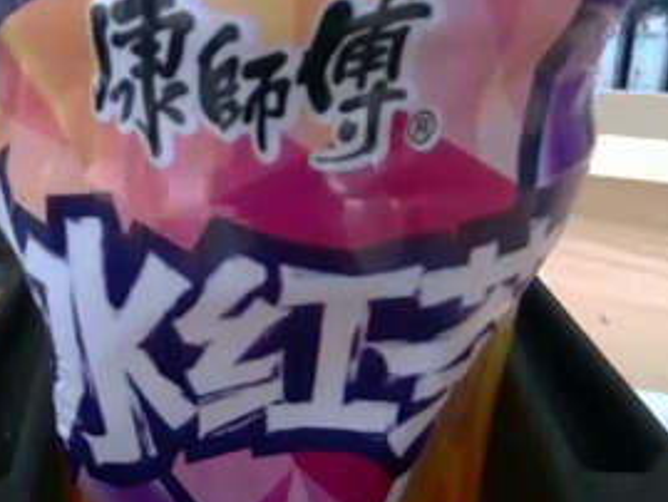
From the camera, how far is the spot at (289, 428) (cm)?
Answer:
roughly 7.3 cm
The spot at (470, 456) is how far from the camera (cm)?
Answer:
roughly 9.1 cm
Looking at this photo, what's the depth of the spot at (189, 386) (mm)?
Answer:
roughly 70 mm
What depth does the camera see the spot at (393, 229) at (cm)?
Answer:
roughly 6.7 cm
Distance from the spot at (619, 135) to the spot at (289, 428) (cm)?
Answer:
roughly 34.4 cm
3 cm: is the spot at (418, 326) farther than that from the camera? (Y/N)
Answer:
Y
